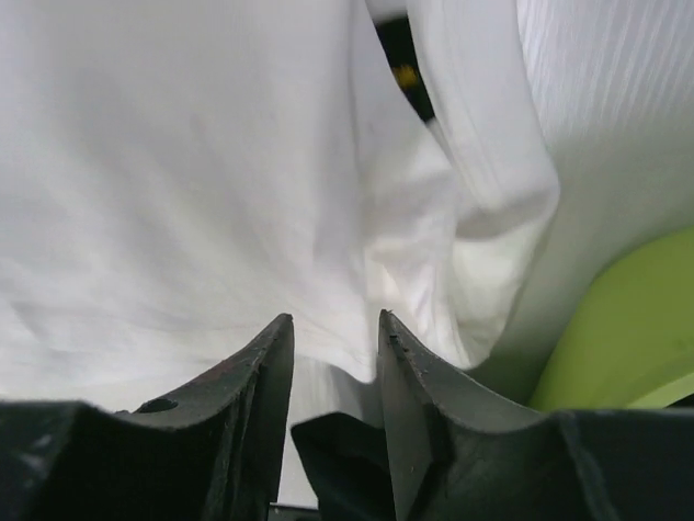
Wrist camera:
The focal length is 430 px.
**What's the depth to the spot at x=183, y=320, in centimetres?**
approximately 23.0 centimetres

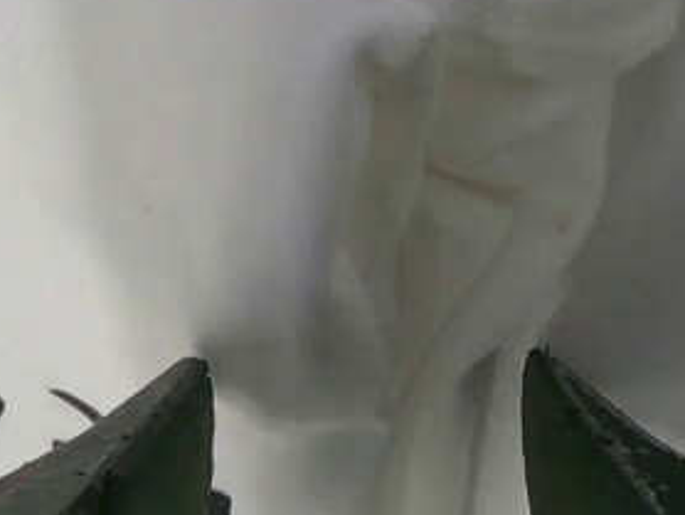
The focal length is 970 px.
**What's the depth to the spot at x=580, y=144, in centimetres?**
approximately 12.5 centimetres

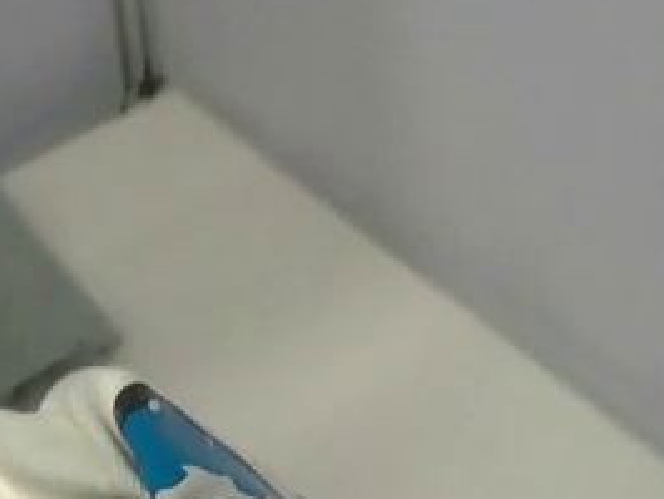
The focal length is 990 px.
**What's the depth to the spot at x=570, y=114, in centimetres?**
approximately 59.2 centimetres

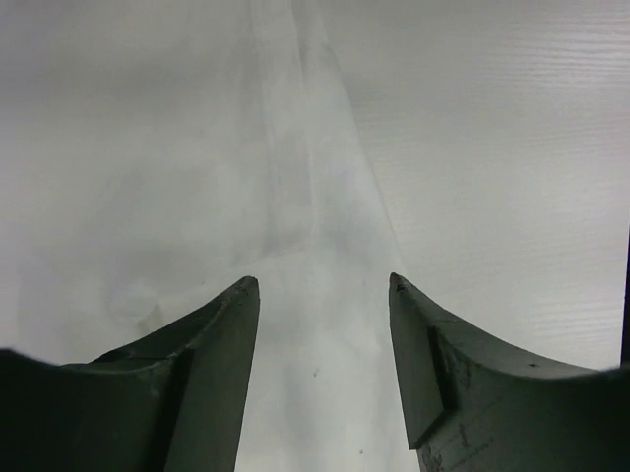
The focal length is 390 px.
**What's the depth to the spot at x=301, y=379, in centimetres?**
approximately 22.1 centimetres

